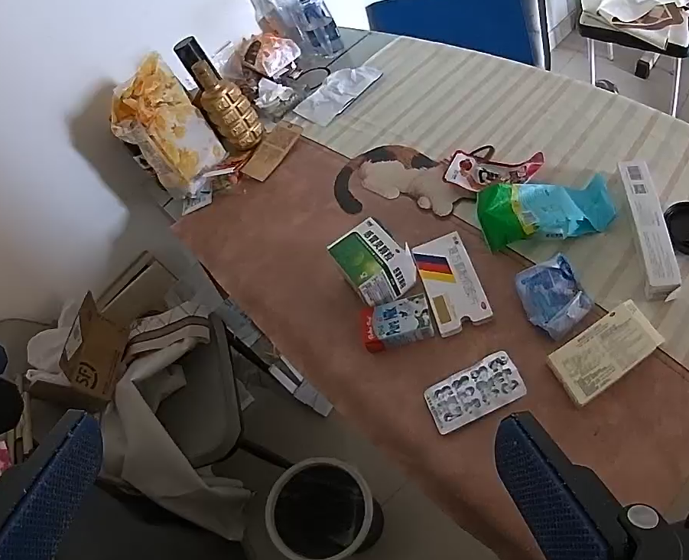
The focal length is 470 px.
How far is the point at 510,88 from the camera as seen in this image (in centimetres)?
81.2

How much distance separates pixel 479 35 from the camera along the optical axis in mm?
1212

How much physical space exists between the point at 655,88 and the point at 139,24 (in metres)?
2.068

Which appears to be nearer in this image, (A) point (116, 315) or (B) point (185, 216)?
(B) point (185, 216)

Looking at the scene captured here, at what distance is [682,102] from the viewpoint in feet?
5.136

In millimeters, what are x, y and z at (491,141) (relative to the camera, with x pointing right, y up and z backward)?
(254, 233, -756)

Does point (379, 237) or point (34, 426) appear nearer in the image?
point (379, 237)

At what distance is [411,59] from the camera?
974 millimetres

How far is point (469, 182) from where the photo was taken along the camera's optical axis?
2.308ft

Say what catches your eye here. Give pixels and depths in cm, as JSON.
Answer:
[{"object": "table", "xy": [593, 434], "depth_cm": 45.9}]

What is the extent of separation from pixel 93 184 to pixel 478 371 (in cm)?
94.9

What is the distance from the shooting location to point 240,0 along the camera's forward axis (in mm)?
1007

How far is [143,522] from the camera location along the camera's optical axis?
90.6 centimetres

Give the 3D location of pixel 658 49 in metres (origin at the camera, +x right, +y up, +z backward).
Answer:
(1.111, 0.783, -1.223)

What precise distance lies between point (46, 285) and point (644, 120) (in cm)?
136.5

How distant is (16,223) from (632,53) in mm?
2584

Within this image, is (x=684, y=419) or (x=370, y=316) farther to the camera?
(x=370, y=316)

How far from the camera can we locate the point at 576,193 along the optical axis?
0.633 metres
